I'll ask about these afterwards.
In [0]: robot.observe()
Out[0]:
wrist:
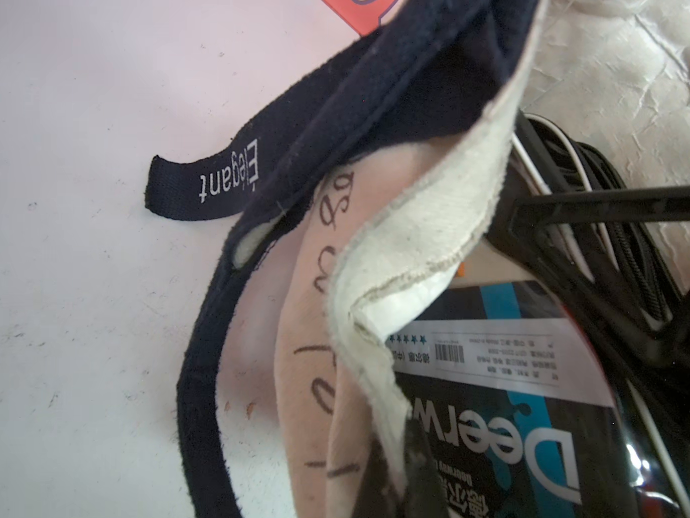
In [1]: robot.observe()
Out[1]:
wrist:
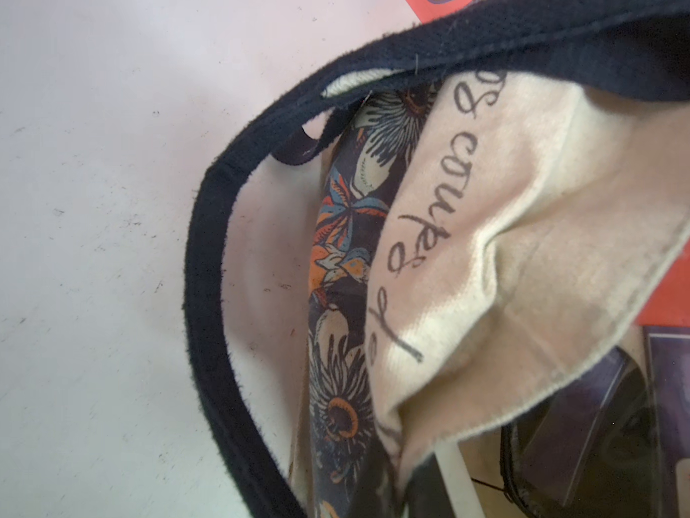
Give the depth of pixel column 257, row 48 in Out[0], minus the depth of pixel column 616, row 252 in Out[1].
25 centimetres.
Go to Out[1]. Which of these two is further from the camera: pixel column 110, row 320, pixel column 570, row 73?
Pixel column 110, row 320.
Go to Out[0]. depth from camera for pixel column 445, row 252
8 centimetres.
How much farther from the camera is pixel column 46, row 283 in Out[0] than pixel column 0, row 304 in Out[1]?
3 centimetres.
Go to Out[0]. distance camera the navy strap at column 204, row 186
21 centimetres.
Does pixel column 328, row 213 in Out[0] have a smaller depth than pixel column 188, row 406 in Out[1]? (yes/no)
Yes.
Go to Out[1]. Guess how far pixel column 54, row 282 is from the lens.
16 centimetres.
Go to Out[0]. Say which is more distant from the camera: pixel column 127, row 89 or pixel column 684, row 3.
Pixel column 127, row 89.
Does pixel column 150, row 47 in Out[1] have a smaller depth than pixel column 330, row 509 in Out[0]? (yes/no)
No.
